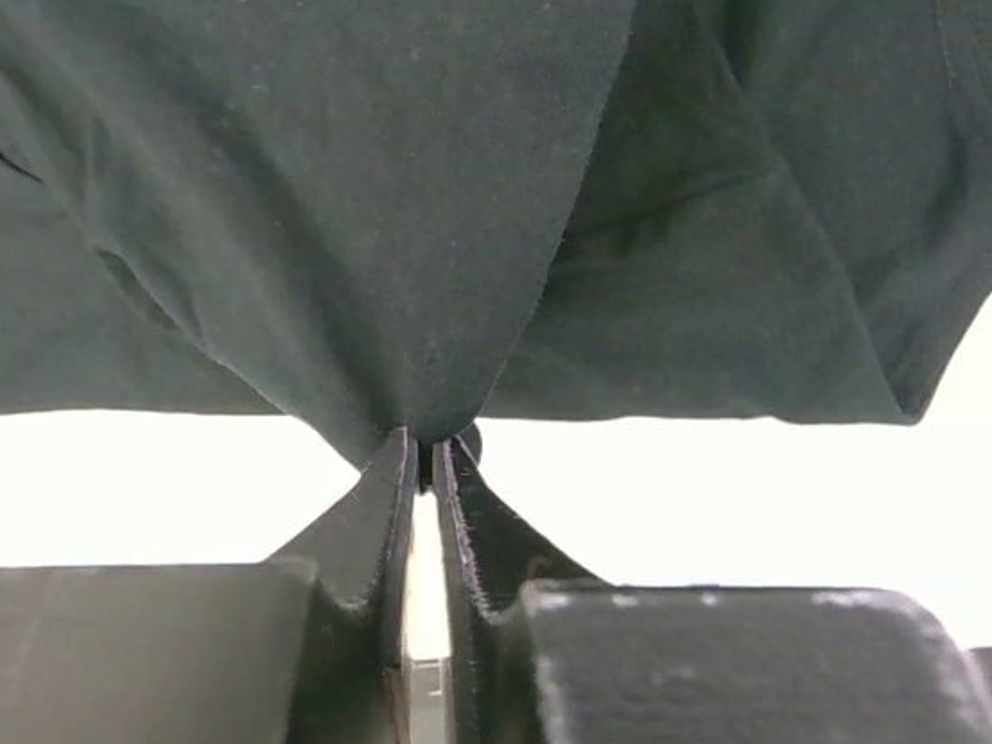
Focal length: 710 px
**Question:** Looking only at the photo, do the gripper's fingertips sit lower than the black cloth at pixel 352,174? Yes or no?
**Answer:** Yes.

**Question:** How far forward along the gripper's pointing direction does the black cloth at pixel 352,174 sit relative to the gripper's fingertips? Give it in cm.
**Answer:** 7.3

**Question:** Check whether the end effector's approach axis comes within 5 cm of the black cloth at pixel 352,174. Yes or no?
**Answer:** Yes.

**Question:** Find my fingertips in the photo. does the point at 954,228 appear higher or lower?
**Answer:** Higher.

